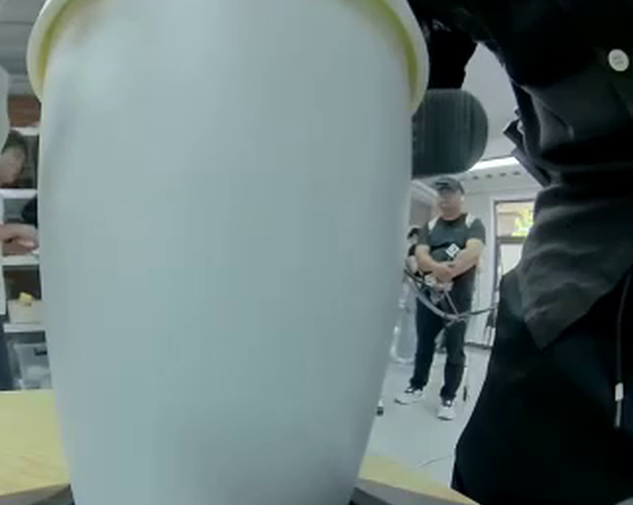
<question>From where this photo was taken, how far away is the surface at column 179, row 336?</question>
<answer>57 mm</answer>
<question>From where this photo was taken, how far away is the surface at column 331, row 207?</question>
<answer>71 mm</answer>
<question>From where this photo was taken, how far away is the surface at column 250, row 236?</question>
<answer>63 mm</answer>
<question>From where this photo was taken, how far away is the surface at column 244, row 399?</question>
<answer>60 mm</answer>
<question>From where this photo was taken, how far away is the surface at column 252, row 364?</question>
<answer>61 mm</answer>
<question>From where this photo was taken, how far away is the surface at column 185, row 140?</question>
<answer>60 mm</answer>
